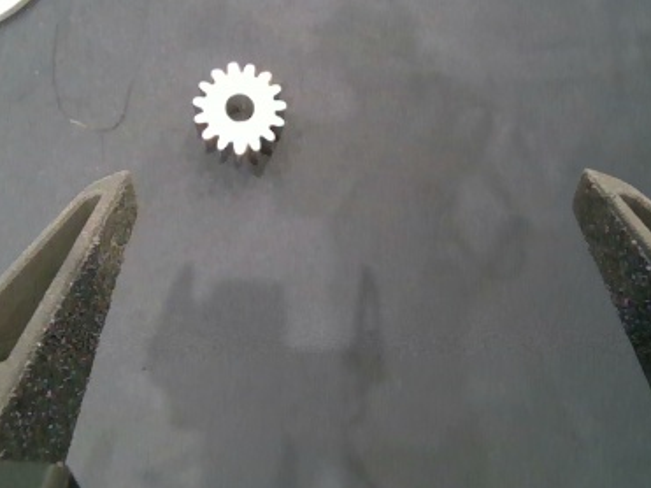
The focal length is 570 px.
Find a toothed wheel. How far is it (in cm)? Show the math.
Pixel: (237, 106)
Edge pixels: (221, 149), (256, 72)
Apparent size = sqrt((256 - 221)^2 + (149 - 72)^2) = 85 px
Actual size ≈ 4.6 cm
Depth = focal length * actual size / apparent size = 570 * 4.6 / 85 = 30.8 cm
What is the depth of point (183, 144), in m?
0.328
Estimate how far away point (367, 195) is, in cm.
33.7
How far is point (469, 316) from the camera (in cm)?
33.6
